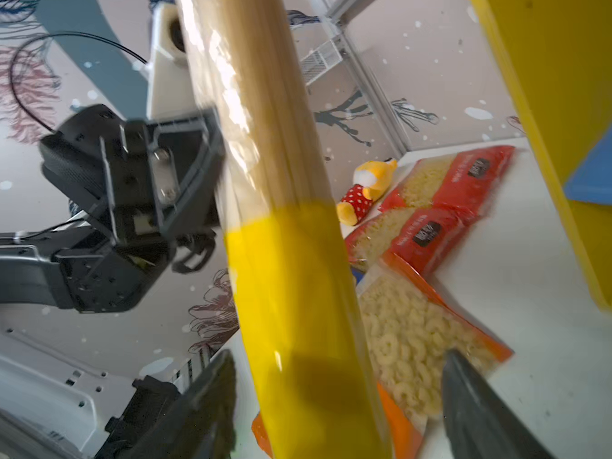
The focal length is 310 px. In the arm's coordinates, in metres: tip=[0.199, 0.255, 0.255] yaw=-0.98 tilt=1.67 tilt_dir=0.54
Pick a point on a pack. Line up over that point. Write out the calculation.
Pack: at (282, 251)
Going straight down, the gripper lands: below the image
Gap right in the image ≈ -0.003 m
Gap up in the image ≈ 0.020 m
Image right, in the arm's axes = (cos(yaw), sin(yaw)) = (cos(-0.98), sin(-0.98)) = (0.557, -0.830)
Image up, in the arm's axes = (-sin(yaw), cos(yaw)) = (0.830, 0.557)
Move = gap right * image right + gap up * image up = -0.003 * (0.557, -0.830) + 0.020 * (0.830, 0.557) = (0.015, 0.014) m
Target = tip + move = (0.199, 0.255) + (0.015, 0.014) = (0.214, 0.269) m
Length of the move = sqrt(0.015^2 + 0.014^2) = 0.021 m
Lined up before the move (within 0.02 m)? 0.021 >= 0.02, so no
